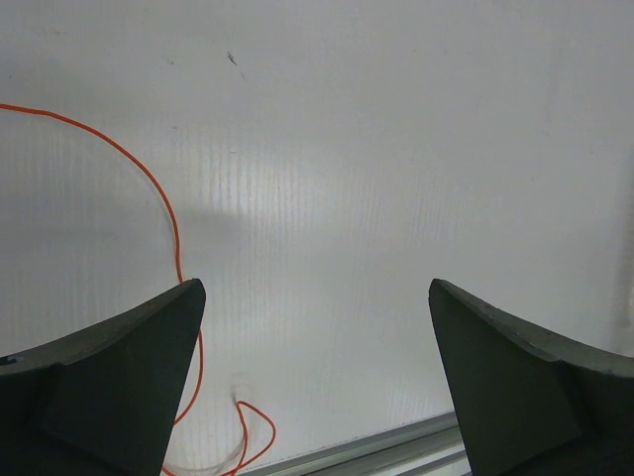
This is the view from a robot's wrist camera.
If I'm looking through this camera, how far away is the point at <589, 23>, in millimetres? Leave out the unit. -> 355
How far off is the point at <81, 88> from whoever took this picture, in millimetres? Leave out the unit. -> 185
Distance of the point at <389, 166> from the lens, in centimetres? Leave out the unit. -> 27.8
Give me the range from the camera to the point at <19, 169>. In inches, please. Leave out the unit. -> 7.1
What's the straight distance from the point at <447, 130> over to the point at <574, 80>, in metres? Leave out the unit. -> 0.167
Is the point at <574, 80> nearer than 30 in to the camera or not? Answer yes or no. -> Yes
